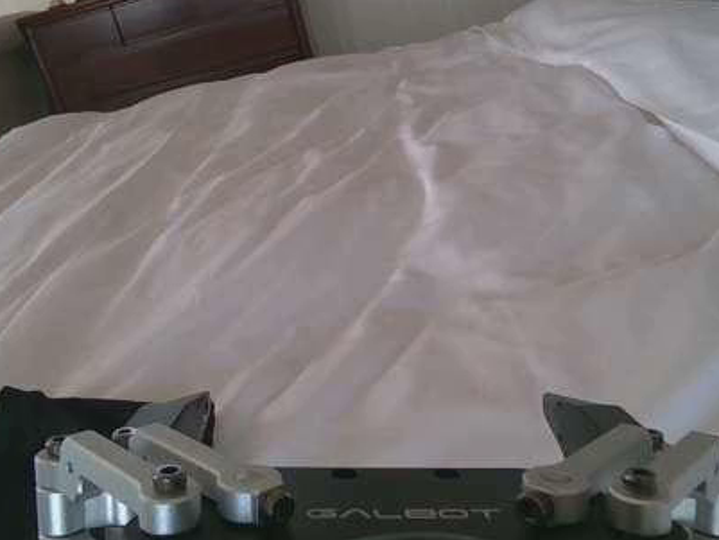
How much distance separates the camera from pixel (x=372, y=261)? A rough figure will do. -> 57 centimeters.
How much distance separates the camera from pixel (x=11, y=87)? A rough figure will do. -> 296 centimeters.
How much distance separates the camera from pixel (x=341, y=359)? A rough figure will do. -> 46 centimeters.
How much distance separates the camera from pixel (x=565, y=216)? A rough figure will do. -> 54 centimeters.
How much distance separates the camera from pixel (x=67, y=201)? A rough figure will do. -> 89 centimeters.
How much distance separates the camera from pixel (x=146, y=282)? A rough figure will do. -> 62 centimeters.
